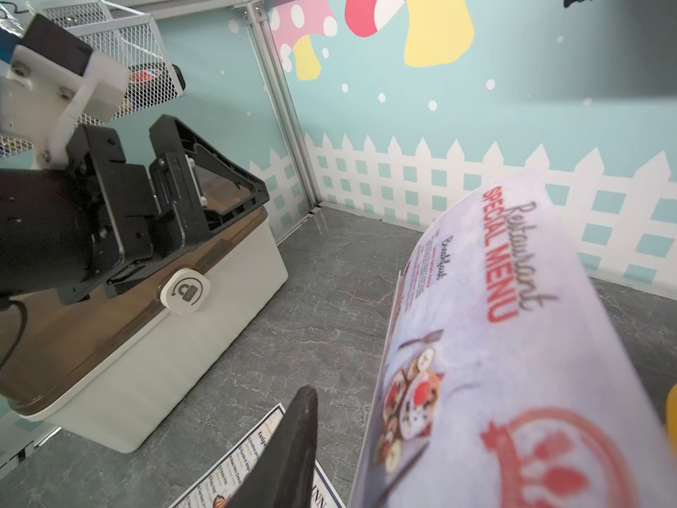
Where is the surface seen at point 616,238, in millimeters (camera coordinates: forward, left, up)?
(377, -396, 21)

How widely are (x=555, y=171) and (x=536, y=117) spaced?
3.04 inches

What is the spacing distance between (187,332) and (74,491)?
8.05 inches

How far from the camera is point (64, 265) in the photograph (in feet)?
0.490

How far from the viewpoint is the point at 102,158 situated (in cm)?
14.6

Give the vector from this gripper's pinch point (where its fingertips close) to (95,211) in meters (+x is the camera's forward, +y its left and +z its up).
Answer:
(0.058, 0.131, 0.069)

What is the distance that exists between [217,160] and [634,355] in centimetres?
45.7

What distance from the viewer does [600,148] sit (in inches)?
13.21

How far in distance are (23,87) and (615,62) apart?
504 millimetres

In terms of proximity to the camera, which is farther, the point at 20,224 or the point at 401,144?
the point at 401,144

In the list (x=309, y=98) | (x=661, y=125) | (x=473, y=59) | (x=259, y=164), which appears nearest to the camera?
(x=661, y=125)

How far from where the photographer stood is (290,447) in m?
0.070

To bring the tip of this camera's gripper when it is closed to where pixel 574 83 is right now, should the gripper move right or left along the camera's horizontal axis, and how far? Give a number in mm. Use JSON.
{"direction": "right", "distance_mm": 278}

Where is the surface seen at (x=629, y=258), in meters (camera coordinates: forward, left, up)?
(0.379, -0.418, -0.007)

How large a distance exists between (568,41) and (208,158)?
40.4 cm

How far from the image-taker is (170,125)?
15.5cm

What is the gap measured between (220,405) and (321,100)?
1.758ft

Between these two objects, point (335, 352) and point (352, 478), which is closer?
point (352, 478)

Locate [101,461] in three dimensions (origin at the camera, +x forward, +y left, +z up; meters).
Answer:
(0.384, 0.295, -0.243)

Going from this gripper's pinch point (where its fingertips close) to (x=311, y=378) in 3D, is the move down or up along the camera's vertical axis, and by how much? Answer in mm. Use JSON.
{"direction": "down", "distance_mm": 107}

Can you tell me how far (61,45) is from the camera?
0.167 m

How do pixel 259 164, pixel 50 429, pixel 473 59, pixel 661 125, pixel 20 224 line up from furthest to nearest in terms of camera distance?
1. pixel 259 164
2. pixel 50 429
3. pixel 473 59
4. pixel 661 125
5. pixel 20 224

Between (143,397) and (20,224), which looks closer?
(20,224)

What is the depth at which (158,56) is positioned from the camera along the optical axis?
35.2 centimetres

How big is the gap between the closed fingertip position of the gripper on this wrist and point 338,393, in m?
0.291

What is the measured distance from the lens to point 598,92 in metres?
0.309

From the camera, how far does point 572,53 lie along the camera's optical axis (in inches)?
12.03
